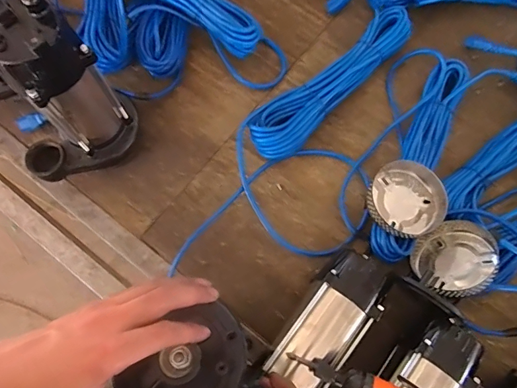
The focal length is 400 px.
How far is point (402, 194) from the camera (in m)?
0.553
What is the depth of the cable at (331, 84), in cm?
66.5
